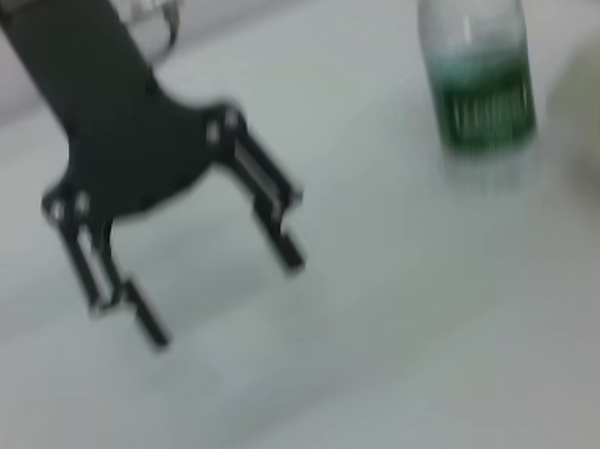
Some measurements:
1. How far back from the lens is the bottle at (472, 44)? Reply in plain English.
From the lens, the bottle at (472, 44) is about 53.3 centimeters away.
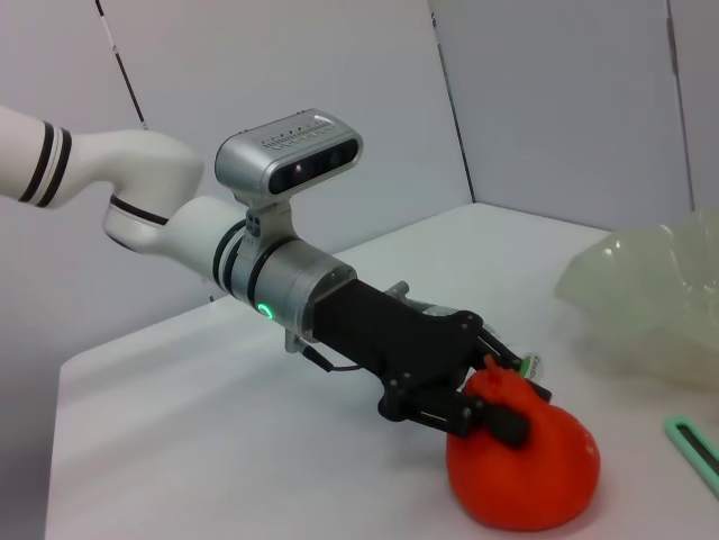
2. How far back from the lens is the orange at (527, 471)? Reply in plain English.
From the lens, the orange at (527, 471) is about 35.8 centimeters away.
